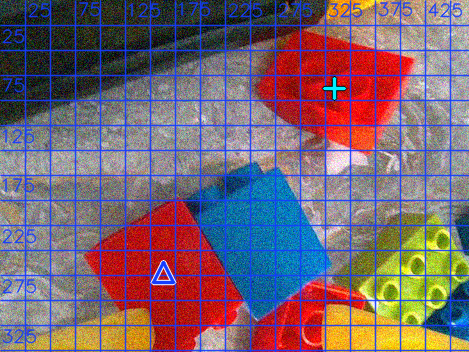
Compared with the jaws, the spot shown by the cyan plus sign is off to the right.
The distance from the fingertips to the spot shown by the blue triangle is 2.5 cm.
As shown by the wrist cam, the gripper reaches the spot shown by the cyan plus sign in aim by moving up.
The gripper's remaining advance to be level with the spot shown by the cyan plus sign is 5.9 cm.
